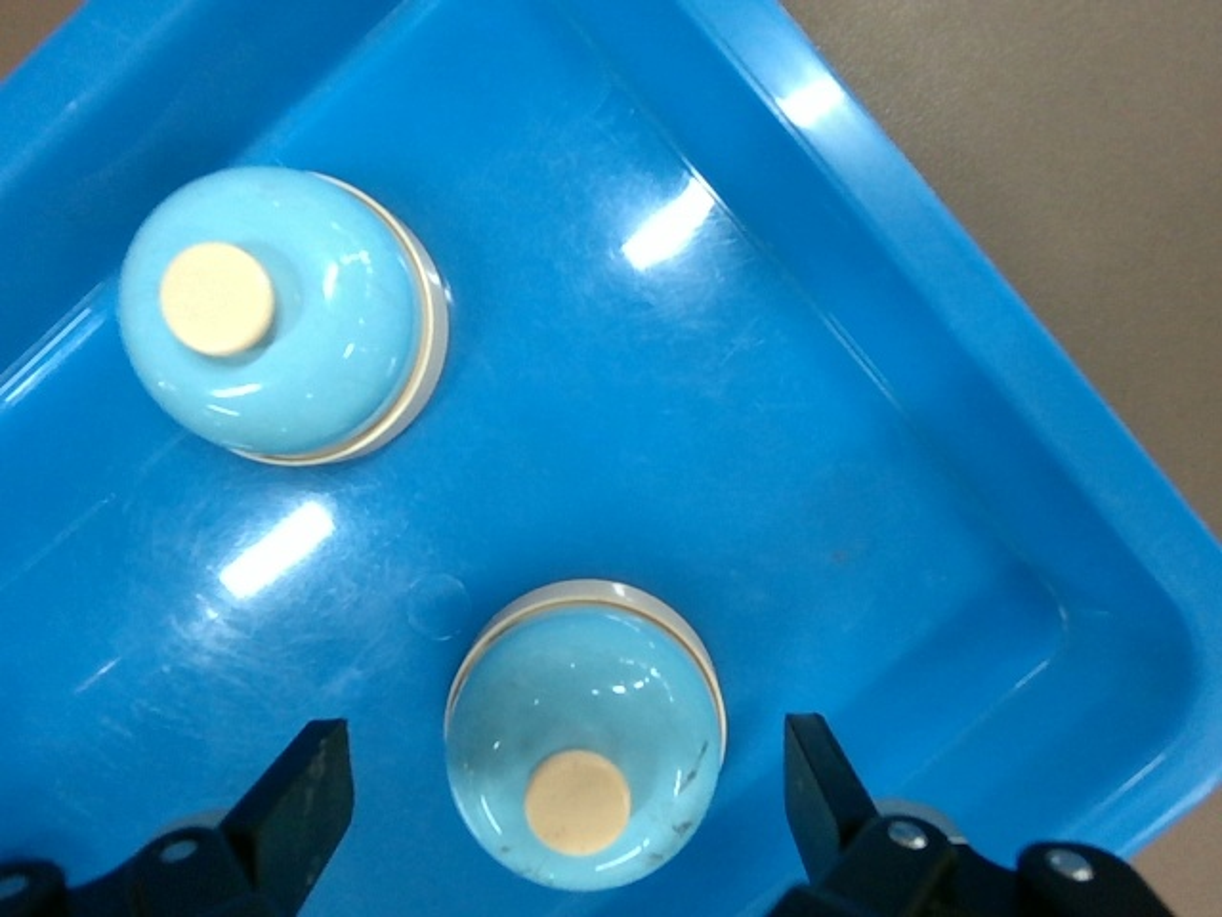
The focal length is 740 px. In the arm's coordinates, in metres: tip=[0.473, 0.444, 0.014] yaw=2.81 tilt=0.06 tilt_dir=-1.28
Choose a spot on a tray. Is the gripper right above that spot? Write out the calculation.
Tray: pixel (745, 390)
Where the gripper would land: (566, 730)
Offset right in the image ≈ 0.042 m
Offset up in the image ≈ 0.075 m
Image right, in the arm's axes = (cos(yaw), sin(yaw)) = (cos(2.81), sin(2.81)) = (-0.946, 0.326)
Image up, in the arm's axes = (-sin(yaw), cos(yaw)) = (-0.326, -0.946)
Move = offset right × image right + offset up × image up = 0.042 × (-0.946, 0.326) + 0.075 × (-0.326, -0.946) = (-0.064, -0.057) m
Goal = tip + move = (0.473, 0.444) + (-0.064, -0.057) = (0.409, 0.387) m
Distance to move = √((-0.064)² + (-0.057)²) = 0.086 m
Lined up (within 0.02 m)? 0.086 ≥ 0.02, so no
